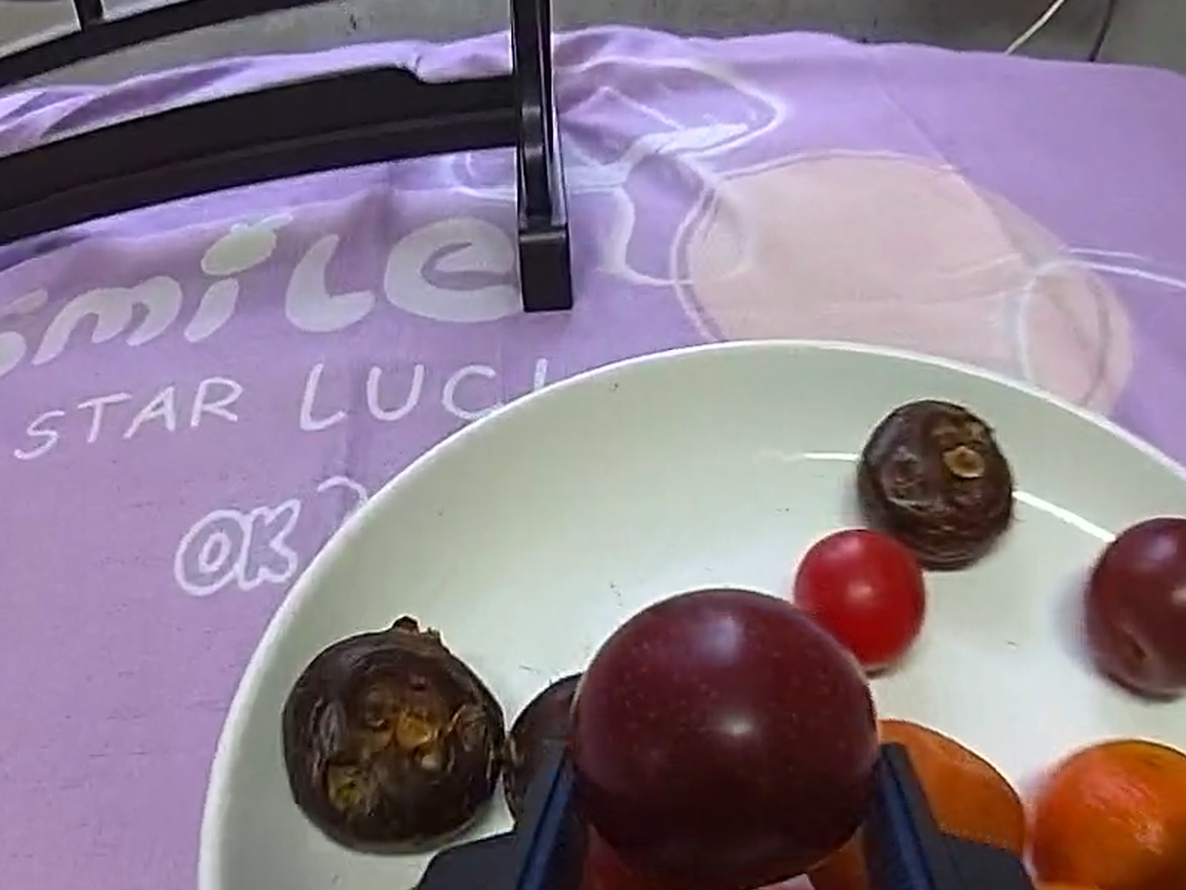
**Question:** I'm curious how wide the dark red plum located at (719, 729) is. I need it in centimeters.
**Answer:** My estimate is 3.6cm.

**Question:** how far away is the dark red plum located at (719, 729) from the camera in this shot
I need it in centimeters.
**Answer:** About 9.8cm from the camera.

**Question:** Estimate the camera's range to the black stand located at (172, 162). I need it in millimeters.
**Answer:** The depth is 290mm.

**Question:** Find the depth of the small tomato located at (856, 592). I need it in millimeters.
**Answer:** I'd estimate 195mm.

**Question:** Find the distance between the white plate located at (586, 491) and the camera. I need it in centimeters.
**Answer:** Roughly 22.0cm.

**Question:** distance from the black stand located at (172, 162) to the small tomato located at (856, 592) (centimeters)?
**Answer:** approx 31.0cm

